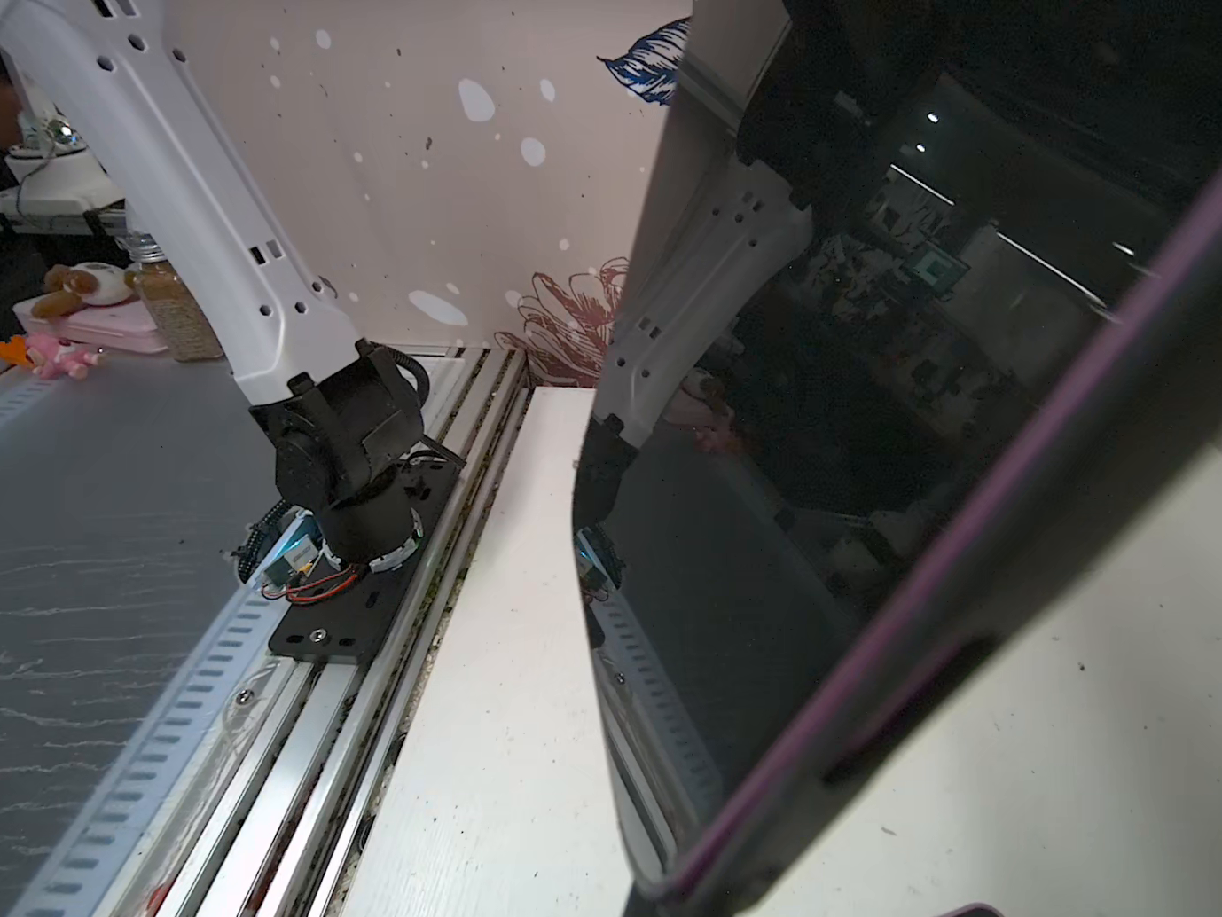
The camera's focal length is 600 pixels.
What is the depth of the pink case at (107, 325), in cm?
64.9
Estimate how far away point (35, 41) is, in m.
0.259
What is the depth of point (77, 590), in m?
0.438
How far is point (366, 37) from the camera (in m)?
0.534
